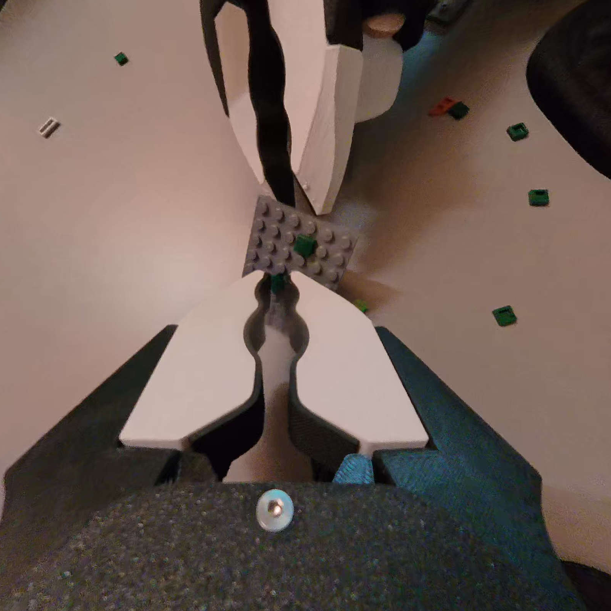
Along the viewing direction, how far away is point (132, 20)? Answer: approximately 23.6 centimetres
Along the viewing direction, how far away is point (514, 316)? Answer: approximately 15.9 centimetres
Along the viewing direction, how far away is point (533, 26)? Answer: approximately 20.0 centimetres
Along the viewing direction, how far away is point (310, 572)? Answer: approximately 4.4 centimetres
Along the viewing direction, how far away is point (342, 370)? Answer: approximately 8.1 centimetres
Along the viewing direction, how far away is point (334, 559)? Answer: approximately 4.5 centimetres
